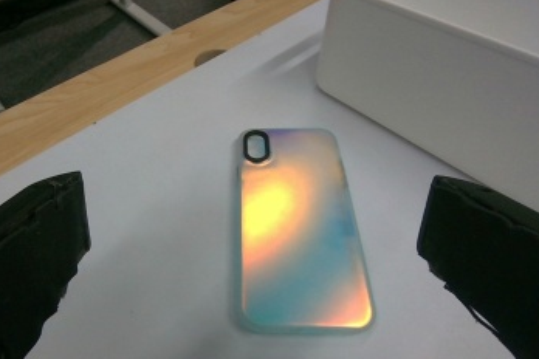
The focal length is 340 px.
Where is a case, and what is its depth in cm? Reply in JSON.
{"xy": [296, 228], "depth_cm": 21.7}
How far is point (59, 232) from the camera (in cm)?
7.4
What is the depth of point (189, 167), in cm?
25.0
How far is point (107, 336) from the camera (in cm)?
18.0
